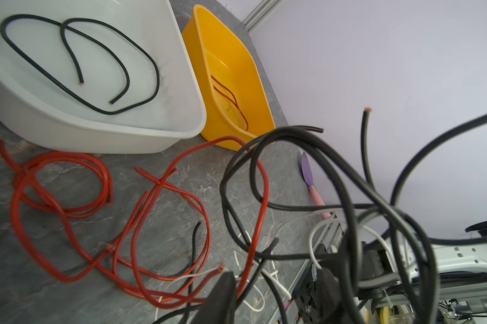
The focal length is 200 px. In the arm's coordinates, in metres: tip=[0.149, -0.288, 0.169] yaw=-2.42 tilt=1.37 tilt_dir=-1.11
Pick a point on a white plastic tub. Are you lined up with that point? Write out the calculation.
White plastic tub: at (40, 113)
Going straight down, the gripper lands at: (271, 284)
Gap right in the picture ≈ -0.114 m
Gap up in the picture ≈ 0.081 m
Picture right, in the arm's axes = (cos(yaw), sin(yaw)) = (cos(-2.42), sin(-2.42)) = (-0.751, -0.661)
Picture up, in the arm's axes = (-sin(yaw), cos(yaw)) = (0.661, -0.751)
Move = gap right × picture right + gap up × picture up = -0.114 × (-0.751, -0.661) + 0.081 × (0.661, -0.751) = (0.139, 0.015) m
New position = tip + move = (0.149, -0.288) + (0.139, 0.015) = (0.288, -0.273) m
Distance to move = √(0.139² + 0.015²) = 0.140 m
Lined up (within 0.02 m)? 0.140 ≥ 0.02, so no
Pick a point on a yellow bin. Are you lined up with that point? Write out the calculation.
Yellow bin: at (239, 115)
Going straight down, the gripper lands at: (271, 284)
Gap right in the picture ≈ 0.067 m (measured in the arm's xy plane; from this camera angle, the point appears left of the landing spot)
Gap up in the picture ≈ 0.350 m
Picture right, in the arm's axes = (cos(yaw), sin(yaw)) = (cos(-2.42), sin(-2.42)) = (-0.751, -0.661)
Picture up, in the arm's axes = (-sin(yaw), cos(yaw)) = (0.661, -0.751)
Move = gap right × picture right + gap up × picture up = 0.067 × (-0.751, -0.661) + 0.350 × (0.661, -0.751) = (0.181, -0.307) m
New position = tip + move = (0.149, -0.288) + (0.181, -0.307) = (0.330, -0.595) m
Distance to move = √(0.181² + (-0.307)²) = 0.356 m
Lined up (within 0.02 m)? 0.356 ≥ 0.02, so no
